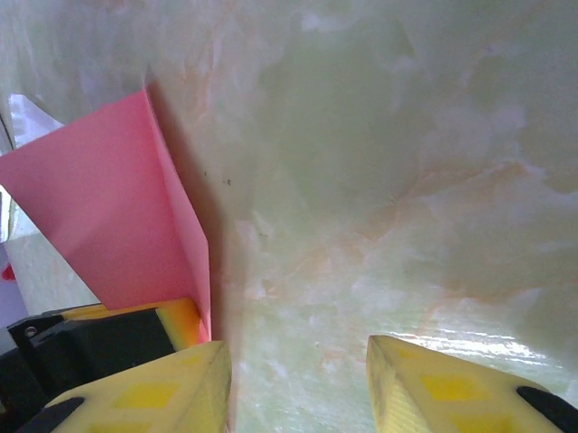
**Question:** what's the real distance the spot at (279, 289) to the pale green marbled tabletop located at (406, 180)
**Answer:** around 0.076 meters

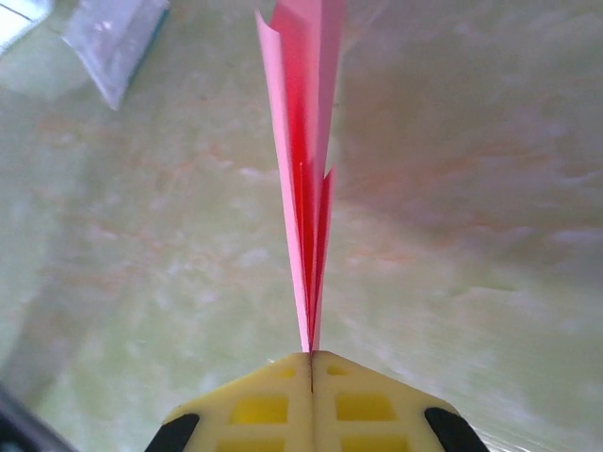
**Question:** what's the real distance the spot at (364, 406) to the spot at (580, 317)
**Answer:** around 0.129 meters

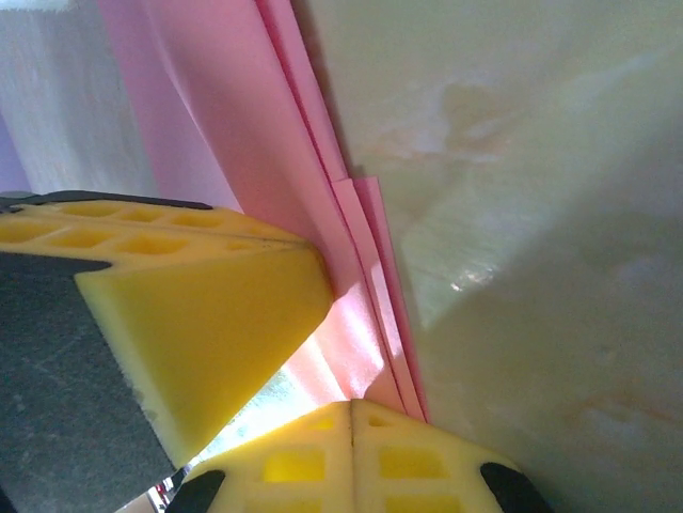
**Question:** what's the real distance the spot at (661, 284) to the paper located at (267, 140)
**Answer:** around 0.069 meters

